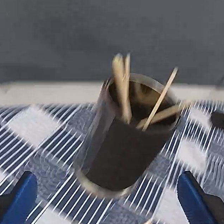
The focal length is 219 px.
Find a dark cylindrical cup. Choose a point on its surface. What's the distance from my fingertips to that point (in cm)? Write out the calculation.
Where the fingertips would meet: pixel (105, 174), depth ≈ 13.1 cm
Dark cylindrical cup: pixel (125, 145), depth ≈ 24.8 cm
Ahead = object depth - fingertip depth = 24.8 - 13.1 = 11.7 cm
Right of the fingertips ≈ 2.2 cm
Down from the fingertips ≈ -0.2 cm
Straight-line distance = √(ahead² + right² + down²) = √(11.7² + 2.2² + (-0.2)²) = 11.9 cm
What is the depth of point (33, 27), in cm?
36.1
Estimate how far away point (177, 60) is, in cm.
54.0
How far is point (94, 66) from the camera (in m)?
0.48
